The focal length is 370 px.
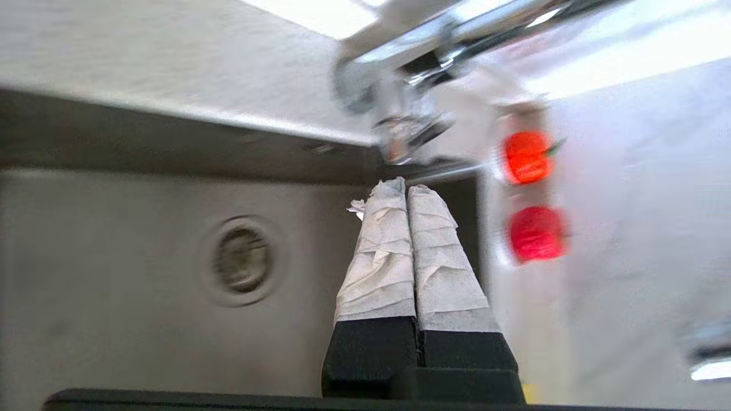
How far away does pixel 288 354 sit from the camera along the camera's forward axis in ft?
1.68

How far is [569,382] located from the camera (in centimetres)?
55.0

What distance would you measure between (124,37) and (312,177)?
1.032 ft

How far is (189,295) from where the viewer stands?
422 millimetres

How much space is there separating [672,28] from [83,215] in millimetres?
634

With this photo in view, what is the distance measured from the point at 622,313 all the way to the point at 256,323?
49.3 cm

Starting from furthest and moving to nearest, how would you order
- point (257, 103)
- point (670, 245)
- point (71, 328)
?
point (670, 245)
point (71, 328)
point (257, 103)

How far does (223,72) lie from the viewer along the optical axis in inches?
10.09

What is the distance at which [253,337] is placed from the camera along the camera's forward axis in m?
0.48

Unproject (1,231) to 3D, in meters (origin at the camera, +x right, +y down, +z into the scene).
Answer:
(-0.323, 0.019, 0.326)

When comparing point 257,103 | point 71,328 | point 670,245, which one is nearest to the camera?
point 257,103

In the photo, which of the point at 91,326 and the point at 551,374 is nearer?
the point at 91,326

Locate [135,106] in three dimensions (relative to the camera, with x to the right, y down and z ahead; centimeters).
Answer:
(-14.2, -6.4, 22.6)

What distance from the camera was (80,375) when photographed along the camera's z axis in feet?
1.18

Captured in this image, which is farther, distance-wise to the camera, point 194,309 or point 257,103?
point 194,309

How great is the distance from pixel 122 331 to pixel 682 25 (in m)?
0.66

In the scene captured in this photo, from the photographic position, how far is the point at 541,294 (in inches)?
22.47

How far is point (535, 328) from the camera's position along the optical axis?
1.889 feet

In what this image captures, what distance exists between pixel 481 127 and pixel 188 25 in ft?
1.25

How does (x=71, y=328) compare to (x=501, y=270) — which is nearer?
(x=71, y=328)

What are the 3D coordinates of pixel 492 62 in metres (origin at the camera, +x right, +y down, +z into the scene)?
(0.149, -0.175, 0.435)

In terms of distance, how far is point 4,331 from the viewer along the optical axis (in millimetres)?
327

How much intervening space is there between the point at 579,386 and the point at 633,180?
0.31 meters
